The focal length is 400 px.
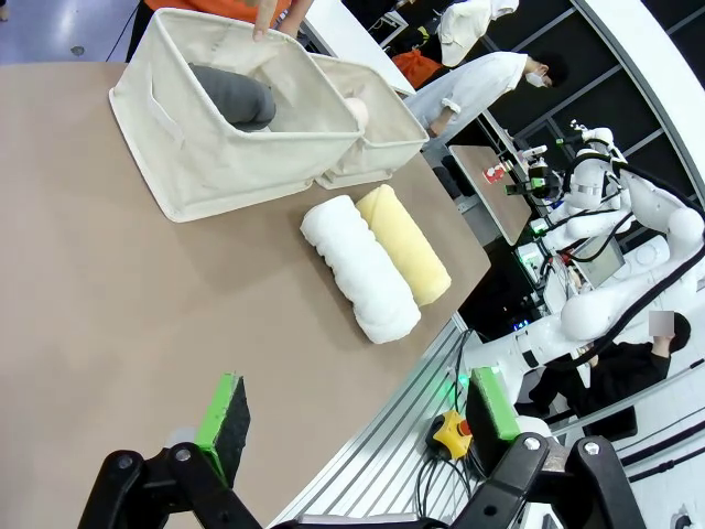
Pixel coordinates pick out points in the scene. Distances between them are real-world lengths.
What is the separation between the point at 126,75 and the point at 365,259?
393 millimetres

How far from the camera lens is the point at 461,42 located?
2360 mm

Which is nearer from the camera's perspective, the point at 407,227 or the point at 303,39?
the point at 407,227

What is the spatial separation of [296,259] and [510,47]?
12.619 feet

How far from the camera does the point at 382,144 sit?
2.105ft

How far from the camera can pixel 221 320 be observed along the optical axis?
0.400m

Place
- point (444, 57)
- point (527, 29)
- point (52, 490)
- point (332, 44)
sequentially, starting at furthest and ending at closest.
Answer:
point (527, 29), point (444, 57), point (332, 44), point (52, 490)

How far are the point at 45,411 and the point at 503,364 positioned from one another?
0.952 meters

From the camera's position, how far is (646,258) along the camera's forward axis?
3.100m

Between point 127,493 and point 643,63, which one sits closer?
point 127,493

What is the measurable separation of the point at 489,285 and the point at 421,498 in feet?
5.489

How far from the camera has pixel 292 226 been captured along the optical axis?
1.820 ft

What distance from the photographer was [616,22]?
254.0 centimetres

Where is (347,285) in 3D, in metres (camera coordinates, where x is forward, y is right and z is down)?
(0.533, -0.005, 0.020)

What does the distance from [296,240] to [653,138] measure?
3.822m

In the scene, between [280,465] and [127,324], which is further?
[280,465]

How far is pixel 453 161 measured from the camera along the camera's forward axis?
203.3 centimetres

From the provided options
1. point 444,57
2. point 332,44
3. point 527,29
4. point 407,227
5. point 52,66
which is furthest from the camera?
point 527,29

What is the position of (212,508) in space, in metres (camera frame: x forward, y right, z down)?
(0.076, -0.032, 0.054)

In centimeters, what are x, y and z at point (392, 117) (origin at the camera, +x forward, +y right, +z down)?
(83.3, 9.1, -33.8)

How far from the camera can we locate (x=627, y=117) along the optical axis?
2.881 meters

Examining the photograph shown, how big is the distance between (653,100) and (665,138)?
37.4 centimetres

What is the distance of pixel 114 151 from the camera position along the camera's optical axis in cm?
38.8
